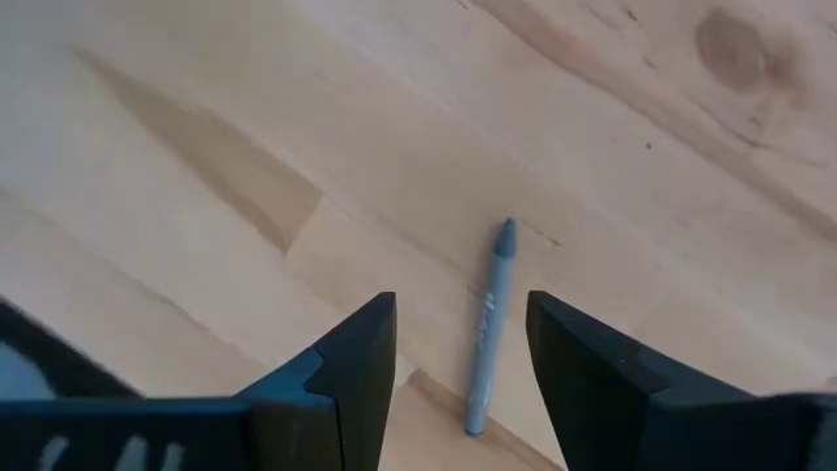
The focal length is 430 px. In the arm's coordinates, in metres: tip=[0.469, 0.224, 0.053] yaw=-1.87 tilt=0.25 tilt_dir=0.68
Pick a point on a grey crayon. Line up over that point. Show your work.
Grey crayon: pixel (495, 306)
Going straight down, the gripper lands at: (484, 255)
Error right in the image ≈ 0.004 m
Error up in the image ≈ -0.020 m
Image right, in the arm's axes = (cos(yaw), sin(yaw)) = (cos(-1.87), sin(-1.87)) = (-0.295, -0.956)
Image up, in the arm's axes = (-sin(yaw), cos(yaw)) = (0.956, -0.295)
Move = error right × image right + error up × image up = 0.004 × (-0.295, -0.956) + (-0.020) × (0.956, -0.295) = (-0.020, 0.002) m
Goal = tip + move = (0.469, 0.224) + (-0.020, 0.002) = (0.449, 0.226) m
Length of the move = √((-0.020)² + 0.002²) = 0.02010 m
Lined up to begin with (within 0.02 m)? 0.02010 ≥ 0.02, so no
